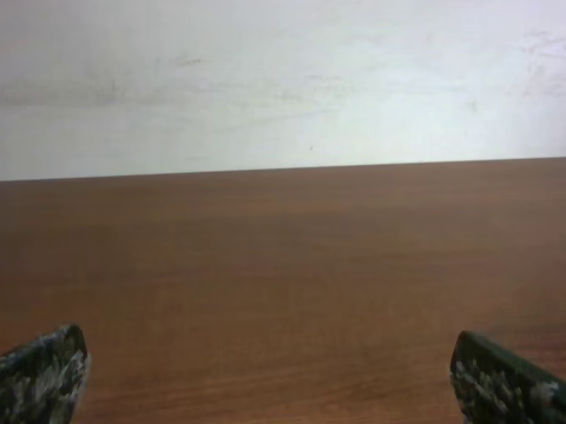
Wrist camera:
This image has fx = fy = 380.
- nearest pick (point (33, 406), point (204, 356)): point (33, 406)
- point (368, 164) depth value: 26 in
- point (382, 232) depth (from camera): 18 in
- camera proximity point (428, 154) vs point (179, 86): point (179, 86)
